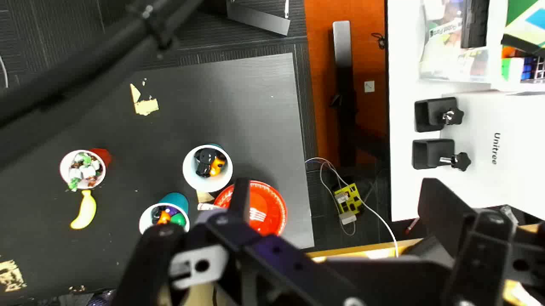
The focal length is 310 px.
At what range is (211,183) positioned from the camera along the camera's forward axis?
2.173 ft

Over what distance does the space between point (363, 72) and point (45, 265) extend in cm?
146.3

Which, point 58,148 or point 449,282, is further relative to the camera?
point 58,148

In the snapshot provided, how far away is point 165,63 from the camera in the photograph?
143.8 centimetres

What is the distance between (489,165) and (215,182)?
0.69m

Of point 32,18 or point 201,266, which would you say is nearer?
point 201,266

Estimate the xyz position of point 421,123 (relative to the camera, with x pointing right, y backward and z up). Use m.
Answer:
(0.435, -0.930, 0.088)

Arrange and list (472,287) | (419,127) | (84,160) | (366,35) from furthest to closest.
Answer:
(366,35)
(419,127)
(84,160)
(472,287)

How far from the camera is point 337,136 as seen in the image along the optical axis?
1649 millimetres

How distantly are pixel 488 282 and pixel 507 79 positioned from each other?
2.607ft

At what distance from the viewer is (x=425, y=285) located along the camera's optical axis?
8.6 cm

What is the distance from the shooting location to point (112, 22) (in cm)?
131.6

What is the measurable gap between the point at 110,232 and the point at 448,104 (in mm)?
948

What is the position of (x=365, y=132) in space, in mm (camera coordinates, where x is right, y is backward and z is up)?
(403, -1388, 92)

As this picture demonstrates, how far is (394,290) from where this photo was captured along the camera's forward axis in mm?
84

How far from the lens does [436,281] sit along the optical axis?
0.287 feet

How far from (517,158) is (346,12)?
3.462 ft

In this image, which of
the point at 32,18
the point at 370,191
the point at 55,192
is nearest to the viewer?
the point at 55,192

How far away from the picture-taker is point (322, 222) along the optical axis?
1789 mm

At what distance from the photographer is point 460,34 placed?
739mm

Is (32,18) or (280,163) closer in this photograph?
(280,163)

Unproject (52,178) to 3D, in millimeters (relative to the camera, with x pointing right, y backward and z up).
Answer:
(-506, -712, -57)

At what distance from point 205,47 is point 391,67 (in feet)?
2.92
